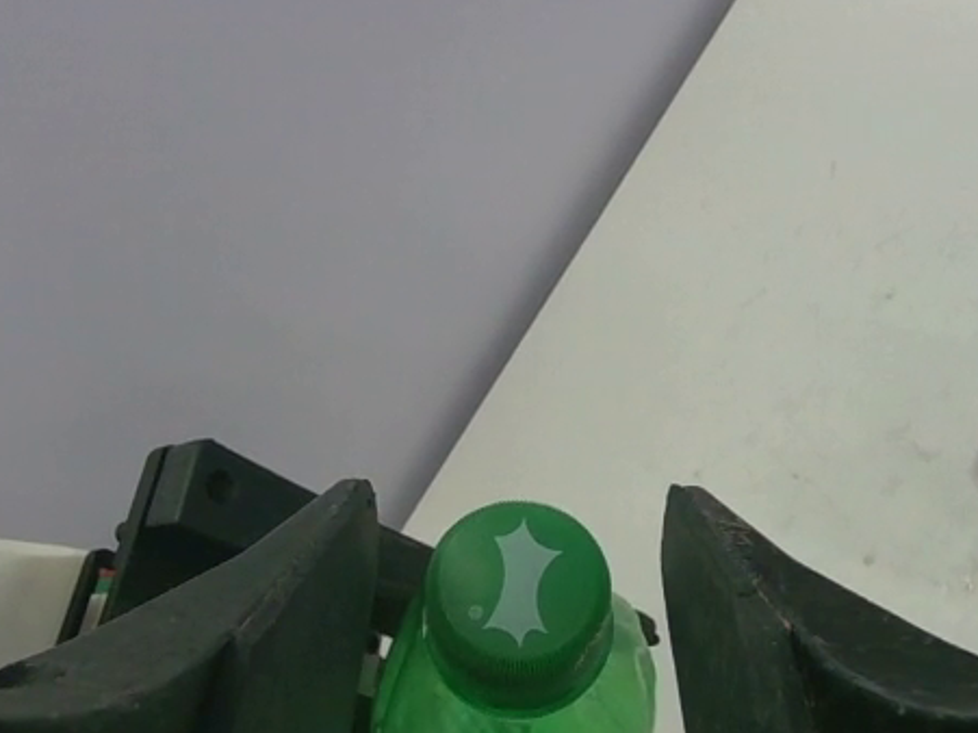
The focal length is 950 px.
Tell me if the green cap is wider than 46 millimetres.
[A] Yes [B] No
B
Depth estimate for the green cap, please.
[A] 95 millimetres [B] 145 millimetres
B
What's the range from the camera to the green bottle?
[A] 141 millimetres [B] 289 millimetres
A
